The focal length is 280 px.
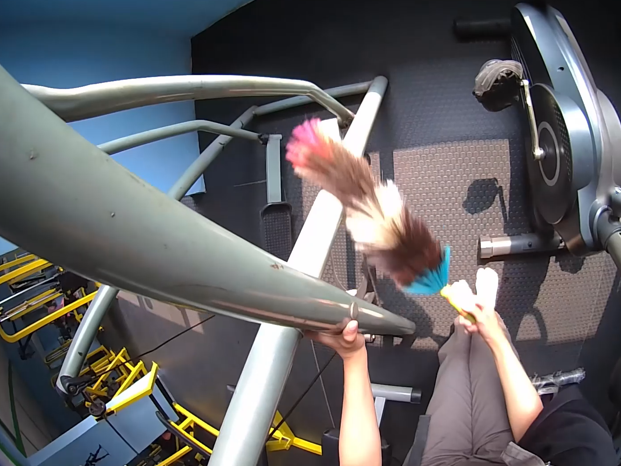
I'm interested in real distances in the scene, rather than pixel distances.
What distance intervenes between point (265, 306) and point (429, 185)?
0.854 metres

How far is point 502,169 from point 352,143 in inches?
22.81

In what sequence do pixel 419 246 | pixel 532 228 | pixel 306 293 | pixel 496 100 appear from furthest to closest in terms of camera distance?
pixel 532 228
pixel 496 100
pixel 419 246
pixel 306 293

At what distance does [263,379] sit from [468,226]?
2.792 ft

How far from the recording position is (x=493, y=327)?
37.3cm

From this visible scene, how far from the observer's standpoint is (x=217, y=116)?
1329mm

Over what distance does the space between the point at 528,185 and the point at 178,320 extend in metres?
2.277

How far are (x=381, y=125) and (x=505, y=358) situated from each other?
2.694 feet

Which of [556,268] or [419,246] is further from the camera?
[556,268]

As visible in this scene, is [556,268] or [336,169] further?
[556,268]

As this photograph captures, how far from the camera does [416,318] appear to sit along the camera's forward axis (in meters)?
1.031

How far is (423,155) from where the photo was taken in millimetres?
851

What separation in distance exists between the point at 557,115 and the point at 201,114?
155.5 centimetres

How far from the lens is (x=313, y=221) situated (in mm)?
407

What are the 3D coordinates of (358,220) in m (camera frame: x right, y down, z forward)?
(0.072, -0.019, 0.409)

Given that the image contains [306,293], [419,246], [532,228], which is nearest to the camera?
[306,293]

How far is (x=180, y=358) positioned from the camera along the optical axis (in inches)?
89.79

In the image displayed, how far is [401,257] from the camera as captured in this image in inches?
15.57

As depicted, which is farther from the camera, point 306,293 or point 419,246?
point 419,246

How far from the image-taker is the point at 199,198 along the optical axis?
141.8 cm

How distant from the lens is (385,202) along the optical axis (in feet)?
1.333

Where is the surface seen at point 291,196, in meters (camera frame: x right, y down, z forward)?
(-0.080, -0.154, 1.167)

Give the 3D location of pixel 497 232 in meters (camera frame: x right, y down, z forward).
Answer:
(0.647, 0.005, 0.796)
